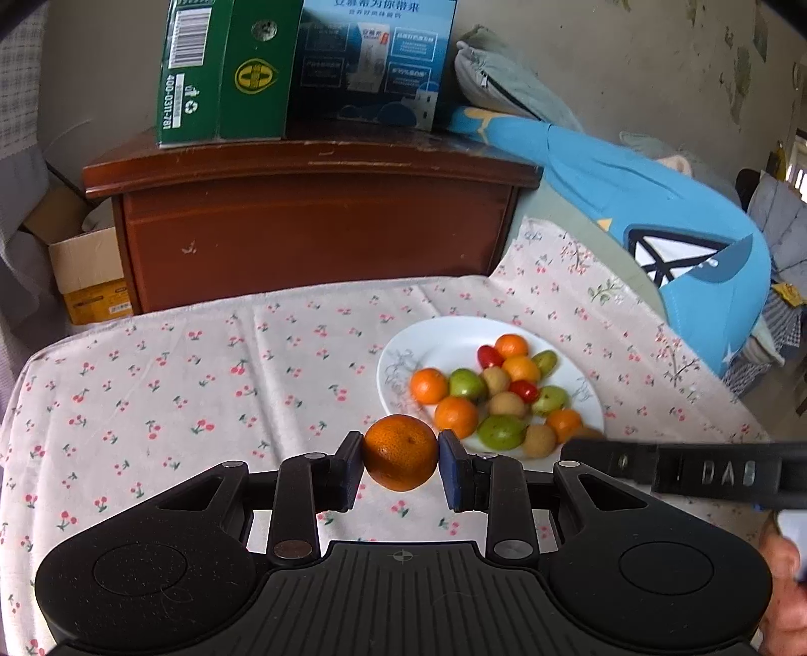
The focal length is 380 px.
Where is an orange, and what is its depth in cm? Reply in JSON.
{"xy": [399, 447], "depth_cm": 13.6}
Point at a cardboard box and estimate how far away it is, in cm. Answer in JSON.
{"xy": [228, 53], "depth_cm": 20.3}
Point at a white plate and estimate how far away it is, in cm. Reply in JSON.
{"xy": [447, 344], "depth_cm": 36.1}
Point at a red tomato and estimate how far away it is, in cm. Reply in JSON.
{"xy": [488, 358], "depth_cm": 33.3}
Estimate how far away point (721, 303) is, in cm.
24.7
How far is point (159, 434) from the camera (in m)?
0.230
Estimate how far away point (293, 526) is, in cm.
6.8
